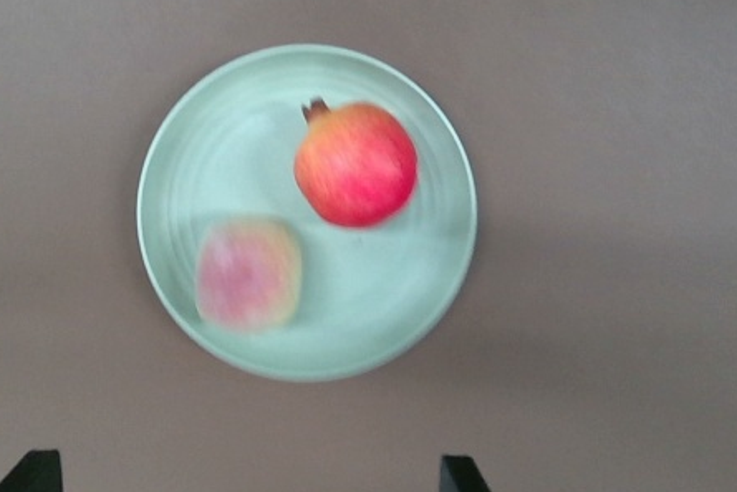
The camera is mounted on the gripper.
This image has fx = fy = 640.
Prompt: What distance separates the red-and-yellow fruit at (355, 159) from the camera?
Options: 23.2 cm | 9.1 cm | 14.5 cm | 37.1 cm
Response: 37.1 cm

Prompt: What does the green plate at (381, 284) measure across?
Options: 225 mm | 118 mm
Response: 225 mm

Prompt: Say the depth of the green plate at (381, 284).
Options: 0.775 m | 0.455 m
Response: 0.455 m

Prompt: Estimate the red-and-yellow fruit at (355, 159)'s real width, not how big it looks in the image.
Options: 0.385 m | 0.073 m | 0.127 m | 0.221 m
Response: 0.073 m

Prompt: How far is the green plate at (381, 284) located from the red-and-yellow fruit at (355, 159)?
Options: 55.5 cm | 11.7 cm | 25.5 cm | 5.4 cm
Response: 11.7 cm

